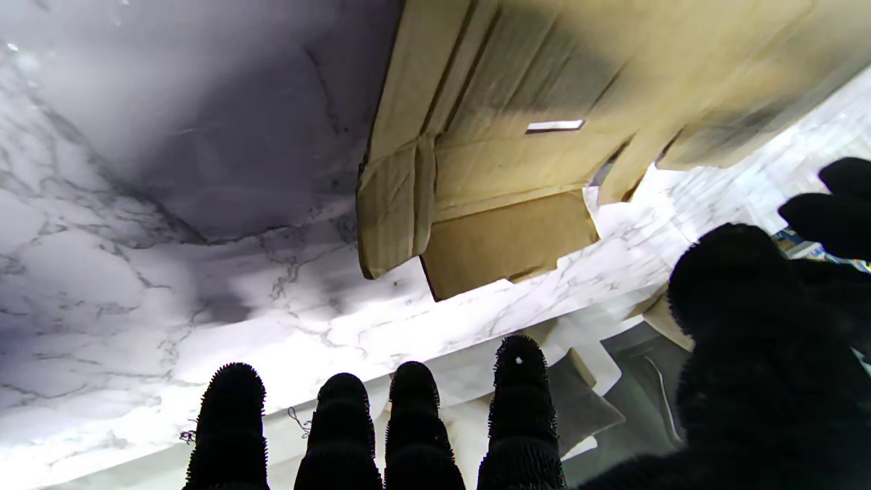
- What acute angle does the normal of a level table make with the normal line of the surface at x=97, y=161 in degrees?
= 0
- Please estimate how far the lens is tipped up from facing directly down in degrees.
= 64
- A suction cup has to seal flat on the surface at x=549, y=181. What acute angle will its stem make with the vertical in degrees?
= 10
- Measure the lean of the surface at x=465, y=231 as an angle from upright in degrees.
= 19
